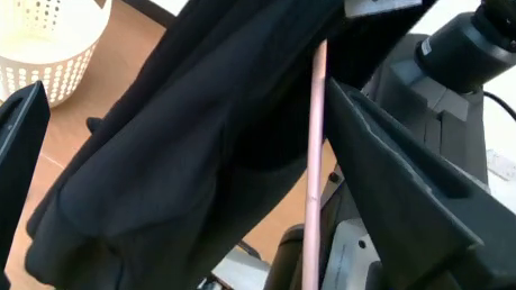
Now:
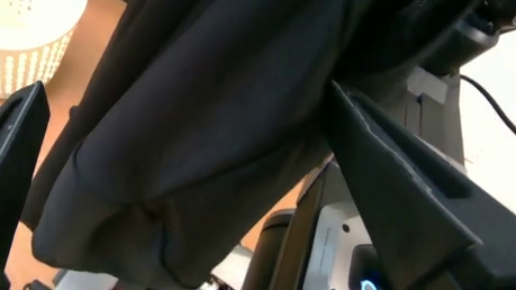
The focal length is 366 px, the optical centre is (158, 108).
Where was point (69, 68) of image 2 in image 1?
[91, 81]
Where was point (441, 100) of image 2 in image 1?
[463, 117]
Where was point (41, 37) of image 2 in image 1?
[64, 51]
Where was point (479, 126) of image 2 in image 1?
[513, 142]
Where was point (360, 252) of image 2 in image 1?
[375, 269]
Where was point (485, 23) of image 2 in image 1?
[507, 41]
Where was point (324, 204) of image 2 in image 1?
[341, 219]
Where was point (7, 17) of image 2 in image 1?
[33, 31]
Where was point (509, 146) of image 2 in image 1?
out of view
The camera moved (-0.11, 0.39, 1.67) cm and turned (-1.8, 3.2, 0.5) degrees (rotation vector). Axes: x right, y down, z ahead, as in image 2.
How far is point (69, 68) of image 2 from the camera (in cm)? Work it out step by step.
In image 1: (91, 81)
Lens distortion: small
Without the rotation = (91, 81) rotated by (1.8, -3.2, -0.5) degrees = (69, 70)
Disparity in y = 70 - 68 = 2 px, too small to triangulate
Depth by eye ~ 135.2 cm
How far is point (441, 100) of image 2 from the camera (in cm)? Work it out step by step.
In image 1: (463, 117)
Lens distortion: too large to triangulate
Depth by eye ~ 45.6 cm
